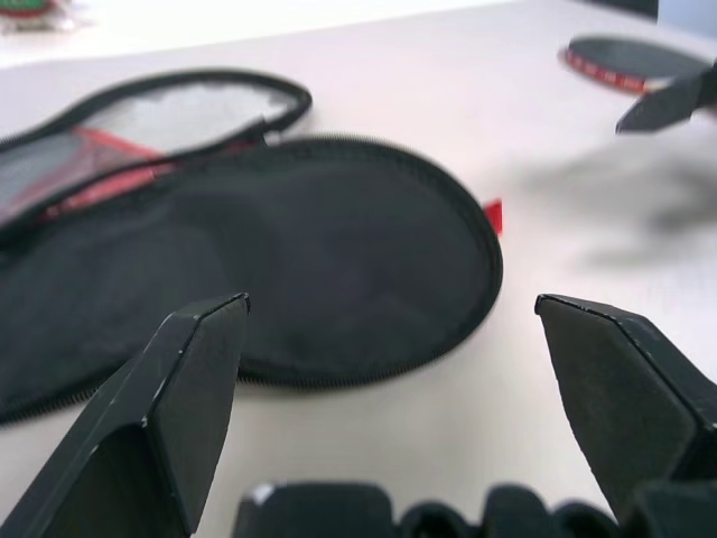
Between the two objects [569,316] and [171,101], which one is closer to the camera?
[569,316]

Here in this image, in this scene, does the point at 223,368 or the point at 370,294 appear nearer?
the point at 223,368

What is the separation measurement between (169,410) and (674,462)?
0.235 feet

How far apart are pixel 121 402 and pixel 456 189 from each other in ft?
0.752

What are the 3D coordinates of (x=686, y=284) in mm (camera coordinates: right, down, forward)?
(185, 7, 246)

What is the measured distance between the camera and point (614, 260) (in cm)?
25.6

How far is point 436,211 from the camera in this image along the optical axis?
252 millimetres

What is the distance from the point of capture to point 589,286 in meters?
0.239

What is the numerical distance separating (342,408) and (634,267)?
192 millimetres

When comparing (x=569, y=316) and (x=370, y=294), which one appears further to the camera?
(x=370, y=294)

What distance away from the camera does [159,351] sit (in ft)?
0.228

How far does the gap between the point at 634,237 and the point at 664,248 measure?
0.018m

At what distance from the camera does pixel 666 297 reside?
237 millimetres

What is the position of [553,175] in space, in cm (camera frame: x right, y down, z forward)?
(14.1, -6.9, 31.5)

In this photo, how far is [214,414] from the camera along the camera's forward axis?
0.078m

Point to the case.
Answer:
[280, 247]

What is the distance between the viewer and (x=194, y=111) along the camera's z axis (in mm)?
367

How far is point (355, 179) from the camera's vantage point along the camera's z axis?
26.8 cm
